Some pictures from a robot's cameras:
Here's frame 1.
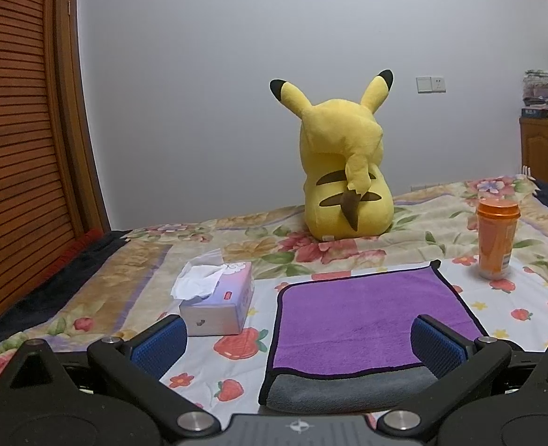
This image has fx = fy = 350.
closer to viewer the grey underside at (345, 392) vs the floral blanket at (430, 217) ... the grey underside
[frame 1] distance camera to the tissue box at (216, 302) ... 498 mm
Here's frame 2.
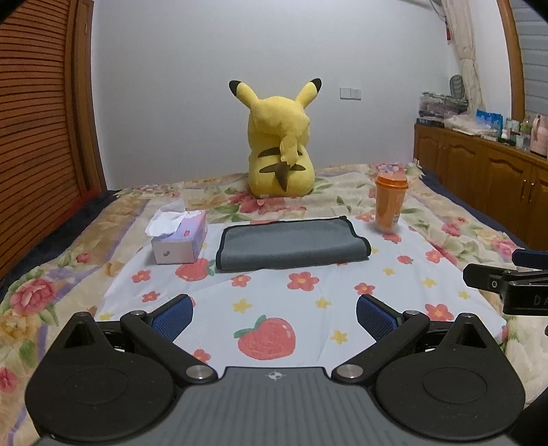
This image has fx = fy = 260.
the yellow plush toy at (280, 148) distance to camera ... 811 mm
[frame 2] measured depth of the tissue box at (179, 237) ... 474 mm
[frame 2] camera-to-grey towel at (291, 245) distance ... 517 mm
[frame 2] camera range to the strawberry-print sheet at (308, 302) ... 386 mm
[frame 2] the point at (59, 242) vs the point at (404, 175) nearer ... the point at (59, 242)
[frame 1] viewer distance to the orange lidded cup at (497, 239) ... 498 mm
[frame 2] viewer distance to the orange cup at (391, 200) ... 541 mm
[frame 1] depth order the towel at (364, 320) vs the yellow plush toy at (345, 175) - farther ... the yellow plush toy
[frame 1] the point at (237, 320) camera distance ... 501 mm
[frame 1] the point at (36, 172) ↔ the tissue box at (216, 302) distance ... 660 mm
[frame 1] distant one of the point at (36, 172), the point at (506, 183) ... the point at (506, 183)
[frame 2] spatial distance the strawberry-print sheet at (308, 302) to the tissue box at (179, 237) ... 273 mm
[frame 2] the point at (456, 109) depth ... 1373 mm
